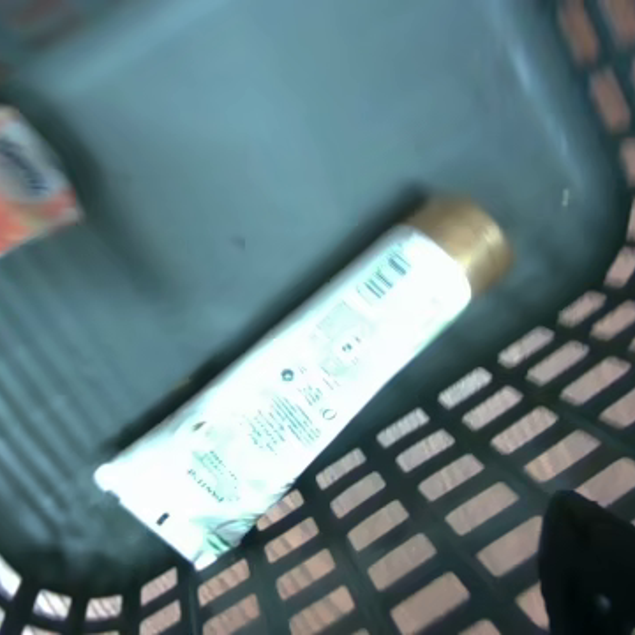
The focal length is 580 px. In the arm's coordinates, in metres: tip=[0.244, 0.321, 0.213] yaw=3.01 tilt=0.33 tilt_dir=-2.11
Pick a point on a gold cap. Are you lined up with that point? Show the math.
Gold cap: pixel (450, 219)
Going straight down, the gripper lands at: (194, 327)
Offset right in the image ≈ 0.113 m
Offset up in the image ≈ 0.053 m
Image right, in the arm's axes = (cos(yaw), sin(yaw)) = (cos(3.01), sin(3.01)) = (-0.991, 0.131)
Image up, in the arm's axes = (-sin(yaw), cos(yaw)) = (-0.131, -0.991)
Move = offset right × image right + offset up × image up = 0.113 × (-0.991, 0.131) + 0.053 × (-0.131, -0.991) = (-0.119, -0.038) m
New position = tip + move = (0.244, 0.321) + (-0.119, -0.038) = (0.125, 0.283) m
Length of the move = √((-0.119)² + (-0.038)²) = 0.125 m
Lined up (within 0.02 m)? 0.125 ≥ 0.02, so no
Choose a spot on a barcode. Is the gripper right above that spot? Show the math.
Barcode: pixel (392, 270)
Going straight down, the gripper lands at: (194, 327)
Offset right in the image ≈ 0.085 m
Offset up in the image ≈ 0.031 m
Image right, in the arm's axes = (cos(yaw), sin(yaw)) = (cos(3.01), sin(3.01)) = (-0.991, 0.131)
Image up, in the arm's axes = (-sin(yaw), cos(yaw)) = (-0.131, -0.991)
Move = offset right × image right + offset up × image up = 0.085 × (-0.991, 0.131) + 0.031 × (-0.131, -0.991) = (-0.088, -0.020) m
New position = tip + move = (0.244, 0.321) + (-0.088, -0.020) = (0.156, 0.301) m
Length of the move = √((-0.088)² + (-0.020)²) = 0.090 m
Lined up (within 0.02 m)? 0.090 ≥ 0.02, so no
